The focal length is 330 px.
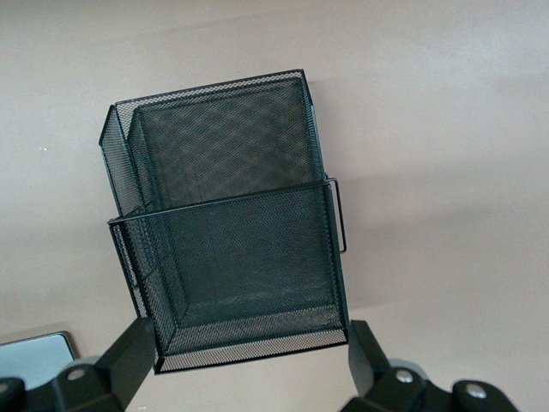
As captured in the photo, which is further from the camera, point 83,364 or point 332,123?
point 332,123

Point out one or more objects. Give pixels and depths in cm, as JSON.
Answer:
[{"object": "basket", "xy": [227, 222], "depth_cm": 51.8}]

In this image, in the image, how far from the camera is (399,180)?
1.672 ft

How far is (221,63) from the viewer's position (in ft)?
1.543

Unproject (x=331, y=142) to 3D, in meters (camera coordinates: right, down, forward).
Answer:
(0.082, -0.096, 0.496)

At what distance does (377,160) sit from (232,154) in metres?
0.220

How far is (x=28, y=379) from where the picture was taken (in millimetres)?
571

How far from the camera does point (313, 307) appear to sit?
493 mm

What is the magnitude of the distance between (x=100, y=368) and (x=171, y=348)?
362mm

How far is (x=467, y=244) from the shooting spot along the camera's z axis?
1.750 feet

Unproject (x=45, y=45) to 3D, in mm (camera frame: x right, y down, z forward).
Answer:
(-326, -229, 463)

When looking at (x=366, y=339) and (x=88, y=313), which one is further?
(x=88, y=313)

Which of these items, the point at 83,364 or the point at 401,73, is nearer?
the point at 83,364

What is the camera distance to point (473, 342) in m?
0.573

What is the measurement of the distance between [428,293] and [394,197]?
0.178 metres

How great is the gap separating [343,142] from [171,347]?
377 mm

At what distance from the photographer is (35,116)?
48.3cm

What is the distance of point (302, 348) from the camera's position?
1.322ft
